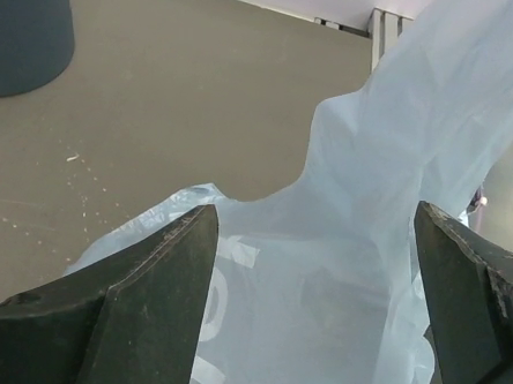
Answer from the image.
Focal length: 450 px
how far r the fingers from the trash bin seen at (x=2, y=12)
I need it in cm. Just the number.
39.7
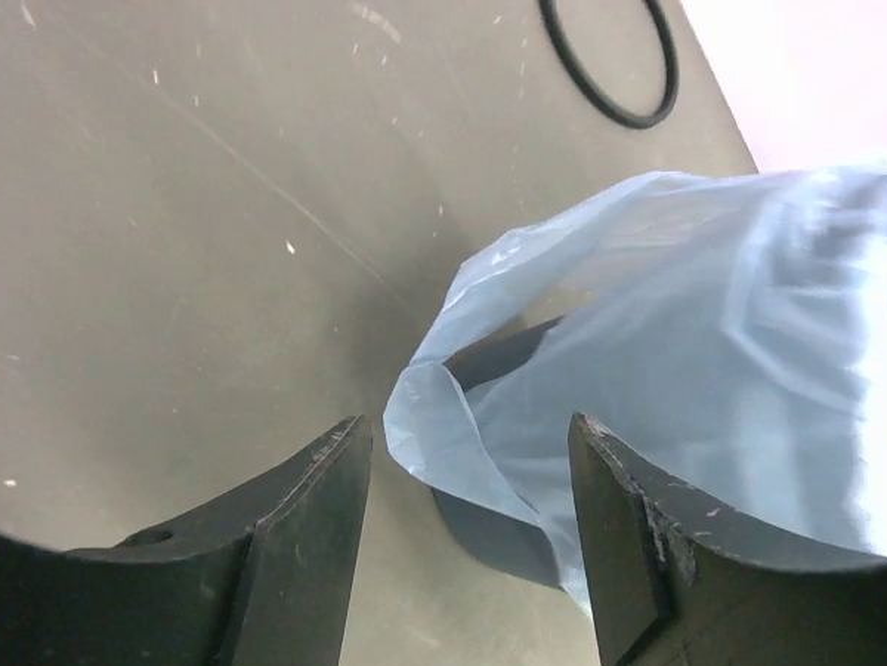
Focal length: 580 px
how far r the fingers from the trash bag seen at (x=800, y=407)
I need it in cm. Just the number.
12.0
